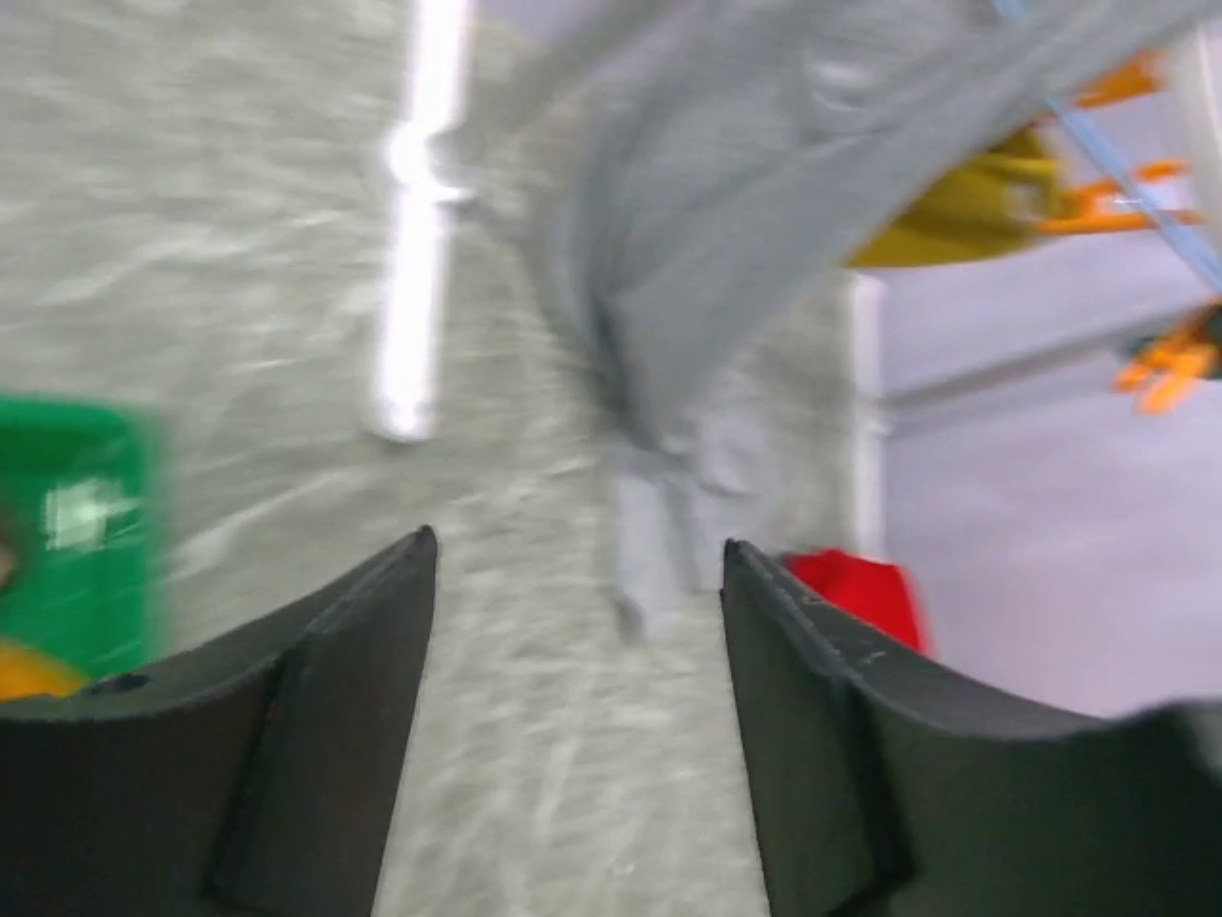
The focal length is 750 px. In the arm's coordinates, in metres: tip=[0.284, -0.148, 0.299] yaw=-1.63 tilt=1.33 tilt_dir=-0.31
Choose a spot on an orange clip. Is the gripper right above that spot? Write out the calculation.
Orange clip: pixel (1180, 358)
Where the gripper would land: (146, 641)
Gap right in the image ~ 0.295 m
Gap up in the image ~ 0.128 m
Image right, in the arm's axes = (cos(yaw), sin(yaw)) = (cos(-1.63), sin(-1.63)) = (-0.059, -0.998)
Image up, in the arm's axes = (-sin(yaw), cos(yaw)) = (0.998, -0.059)
Move = gap right * image right + gap up * image up = 0.295 * (-0.059, -0.998) + 0.128 * (0.998, -0.059) = (0.110, -0.302) m
New position = tip + move = (0.284, -0.148) + (0.110, -0.302) = (0.394, -0.450) m
Distance to move = sqrt(0.110**2 + (-0.302)**2) = 0.321 m
Lined up (within 0.02 m)? 0.321 >= 0.02, so no
